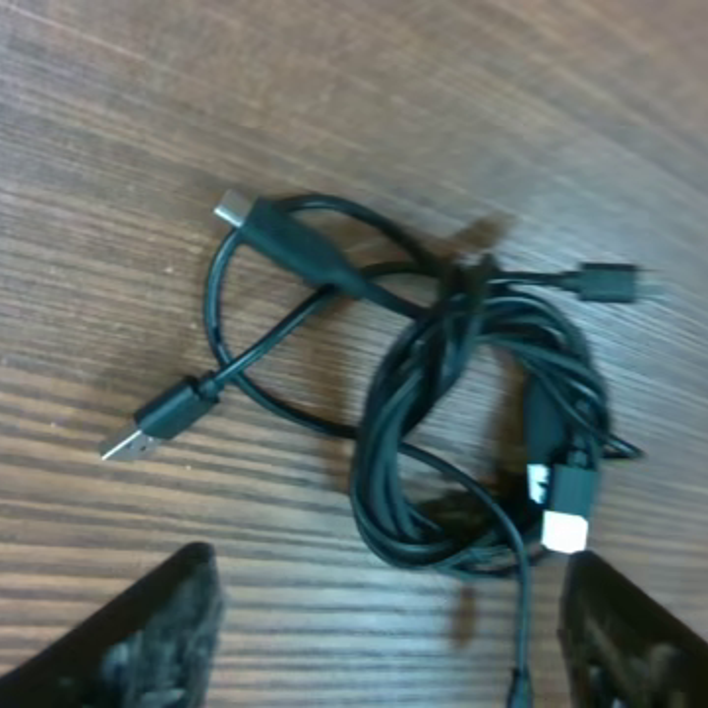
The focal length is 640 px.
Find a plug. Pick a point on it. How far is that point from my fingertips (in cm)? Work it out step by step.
Where the fingertips would meet: at (391, 581), depth ≈ 9.5 cm
Plug: at (185, 402), depth ≈ 15.4 cm
Forward = object depth - fingertip depth = 15.4 - 9.5 = 5.9 cm
Right of the fingertips ≈ -5.0 cm
Down from the fingertips ≈ -2.3 cm
Total distance = √(forward² + right² + down²) = √(5.9² + (-5.0)² + (-2.3)²) = 8.1 cm
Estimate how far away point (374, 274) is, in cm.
17.3
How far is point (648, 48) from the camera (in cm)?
18.8
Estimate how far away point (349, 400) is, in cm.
18.4
